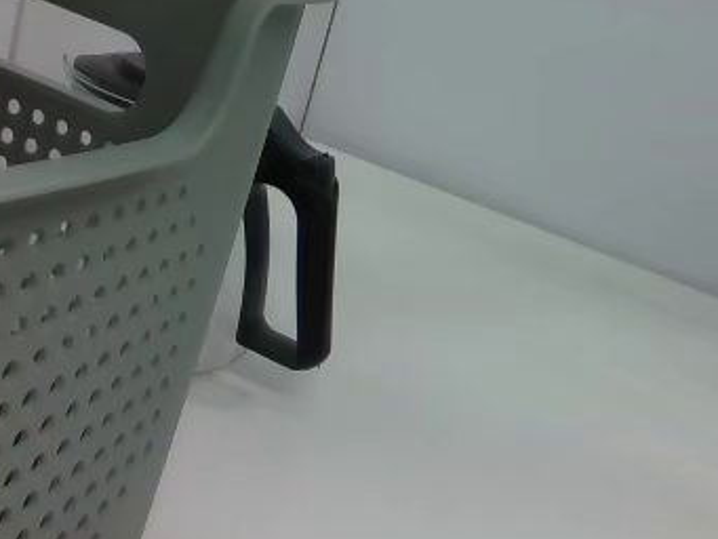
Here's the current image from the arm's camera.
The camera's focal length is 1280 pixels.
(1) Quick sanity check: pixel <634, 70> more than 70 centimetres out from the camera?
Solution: yes
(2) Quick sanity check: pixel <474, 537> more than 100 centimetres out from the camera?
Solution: no
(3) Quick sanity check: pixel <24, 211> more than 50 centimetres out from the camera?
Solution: no
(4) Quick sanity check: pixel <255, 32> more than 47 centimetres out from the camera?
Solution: no
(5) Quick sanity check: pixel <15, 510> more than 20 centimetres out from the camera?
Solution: yes
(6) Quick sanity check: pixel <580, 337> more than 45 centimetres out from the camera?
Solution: yes
